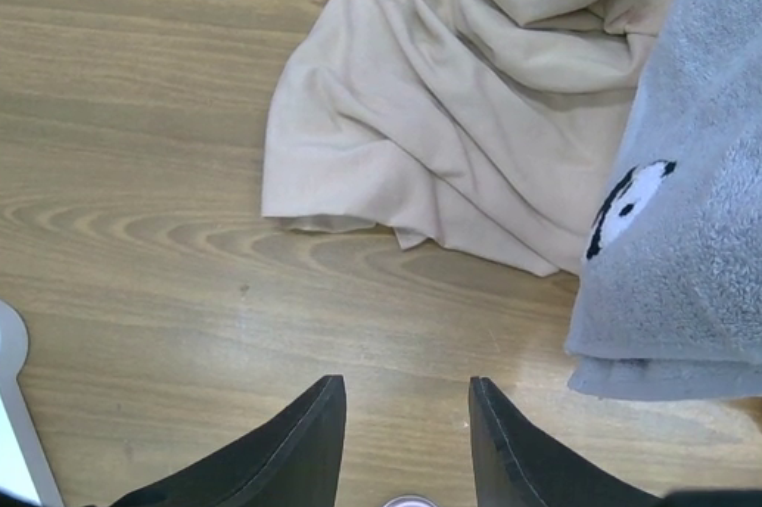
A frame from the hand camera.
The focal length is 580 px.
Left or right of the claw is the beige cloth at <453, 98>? Right
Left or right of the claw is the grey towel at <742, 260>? Right
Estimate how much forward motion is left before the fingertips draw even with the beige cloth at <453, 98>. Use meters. Roughly 0.238 meters
